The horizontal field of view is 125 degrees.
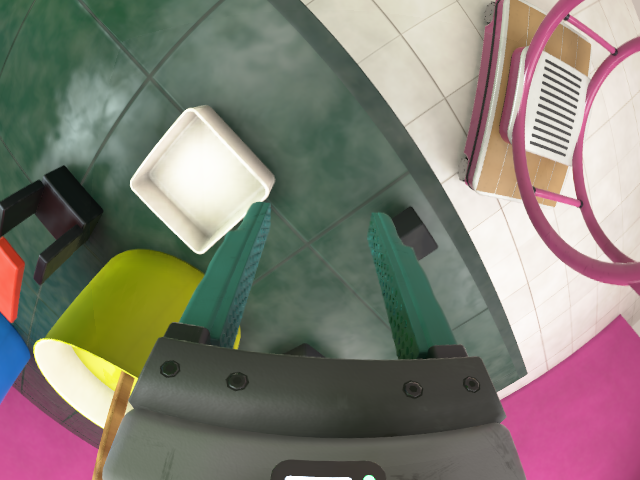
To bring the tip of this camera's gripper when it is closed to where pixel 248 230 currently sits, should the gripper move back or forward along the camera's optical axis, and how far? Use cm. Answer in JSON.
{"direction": "back", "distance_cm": 3.8}

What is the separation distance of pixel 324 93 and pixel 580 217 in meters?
1.783

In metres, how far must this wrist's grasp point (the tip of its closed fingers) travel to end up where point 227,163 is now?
0.188

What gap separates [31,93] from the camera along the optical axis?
0.239 metres

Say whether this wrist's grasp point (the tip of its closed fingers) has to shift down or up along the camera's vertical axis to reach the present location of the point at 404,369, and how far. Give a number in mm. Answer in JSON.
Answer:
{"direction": "down", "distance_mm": 41}

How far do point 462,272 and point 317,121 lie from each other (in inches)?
11.20

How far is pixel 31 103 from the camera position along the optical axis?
0.808ft

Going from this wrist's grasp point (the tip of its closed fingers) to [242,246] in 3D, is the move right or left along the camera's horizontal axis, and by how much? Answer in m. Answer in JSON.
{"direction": "left", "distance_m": 0.032}

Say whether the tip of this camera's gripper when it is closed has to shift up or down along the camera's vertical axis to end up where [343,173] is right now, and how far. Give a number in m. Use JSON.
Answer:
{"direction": "up", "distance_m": 0.062}

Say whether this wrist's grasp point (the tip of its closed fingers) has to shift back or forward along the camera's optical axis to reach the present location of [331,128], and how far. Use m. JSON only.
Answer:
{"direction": "forward", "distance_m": 0.126}

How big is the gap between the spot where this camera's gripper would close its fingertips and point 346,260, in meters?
0.212

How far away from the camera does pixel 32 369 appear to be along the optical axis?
2.039 feet

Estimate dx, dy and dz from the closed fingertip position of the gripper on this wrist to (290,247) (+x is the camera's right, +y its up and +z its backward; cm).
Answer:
(-3.7, -2.1, -19.6)

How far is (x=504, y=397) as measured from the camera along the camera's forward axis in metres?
2.145

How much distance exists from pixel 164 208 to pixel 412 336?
0.311 metres

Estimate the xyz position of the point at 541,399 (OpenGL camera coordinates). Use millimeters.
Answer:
(2016, -1452, -1851)

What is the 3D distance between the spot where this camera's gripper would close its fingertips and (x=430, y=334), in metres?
0.100

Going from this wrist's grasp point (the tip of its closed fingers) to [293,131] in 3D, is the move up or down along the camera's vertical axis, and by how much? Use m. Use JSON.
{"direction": "up", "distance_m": 0.103}

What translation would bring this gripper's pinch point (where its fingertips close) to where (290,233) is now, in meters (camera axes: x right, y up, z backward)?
(-0.036, -0.003, -0.187)

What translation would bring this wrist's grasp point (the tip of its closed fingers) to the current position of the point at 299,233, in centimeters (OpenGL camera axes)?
(-2.5, -0.3, -18.7)
